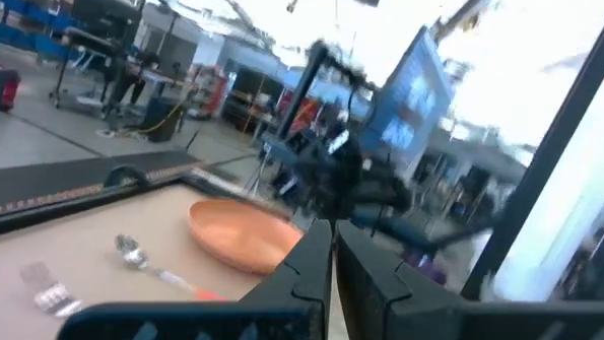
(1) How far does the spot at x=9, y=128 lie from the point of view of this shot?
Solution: ~282.7 centimetres.
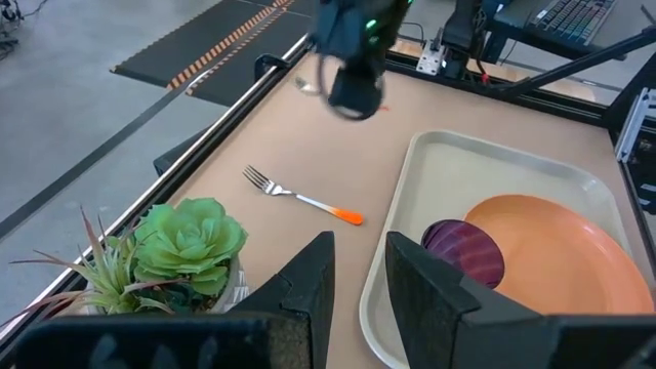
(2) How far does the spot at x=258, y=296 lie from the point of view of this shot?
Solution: ~6.4 centimetres.
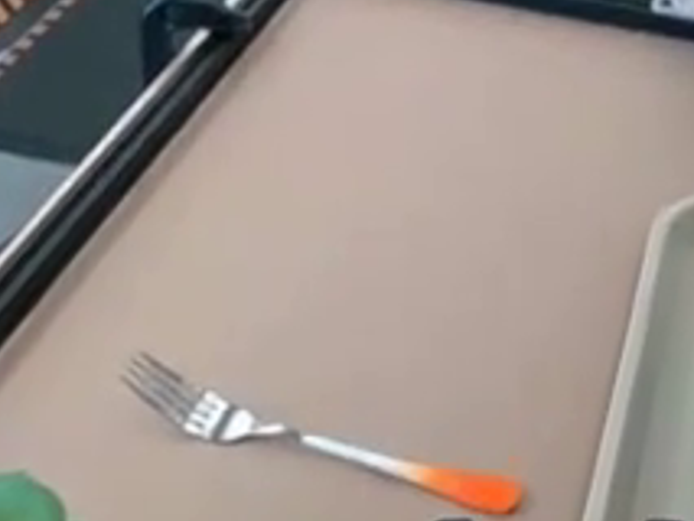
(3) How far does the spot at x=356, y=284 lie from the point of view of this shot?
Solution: ~61.5 centimetres.
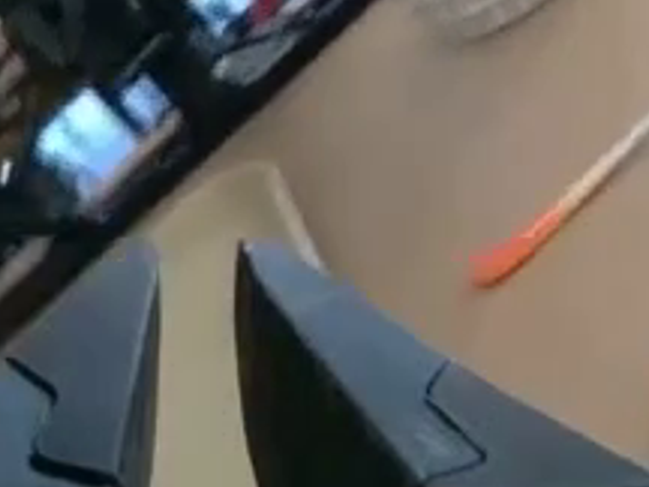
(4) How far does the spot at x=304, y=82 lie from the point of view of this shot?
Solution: ~76.4 centimetres.
